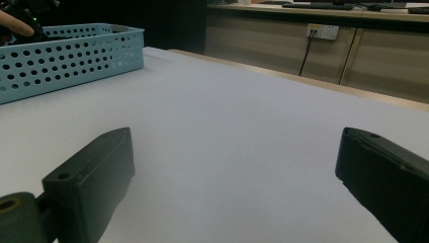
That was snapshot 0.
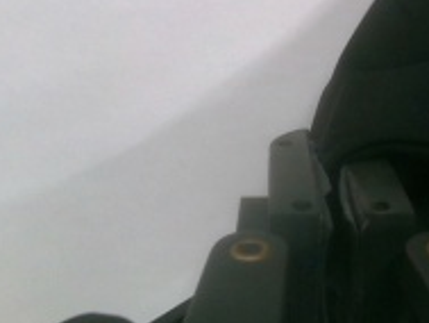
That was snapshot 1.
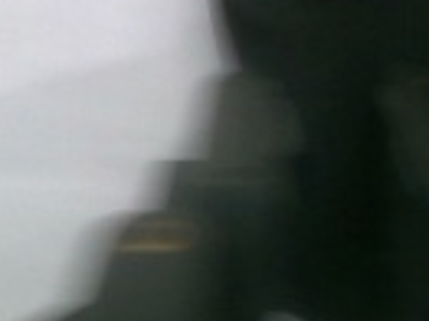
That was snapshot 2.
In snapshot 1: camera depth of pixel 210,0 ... 15 cm
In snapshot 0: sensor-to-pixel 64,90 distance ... 39 cm
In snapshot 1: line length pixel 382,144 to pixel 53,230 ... 8 cm
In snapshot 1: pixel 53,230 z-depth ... 12 cm
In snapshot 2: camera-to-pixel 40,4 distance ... 11 cm
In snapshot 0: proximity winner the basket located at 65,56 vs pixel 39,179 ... pixel 39,179
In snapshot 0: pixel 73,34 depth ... 54 cm
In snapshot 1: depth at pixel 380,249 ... 7 cm
